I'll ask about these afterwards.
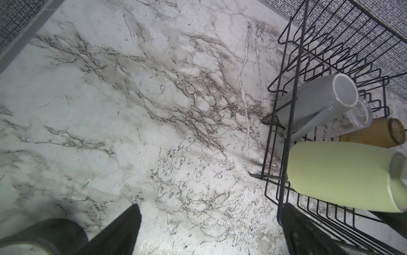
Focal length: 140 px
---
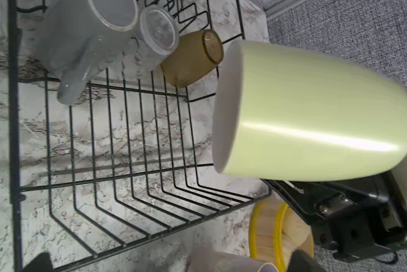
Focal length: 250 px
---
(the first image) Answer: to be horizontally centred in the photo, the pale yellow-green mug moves left.
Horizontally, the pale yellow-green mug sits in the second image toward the right.
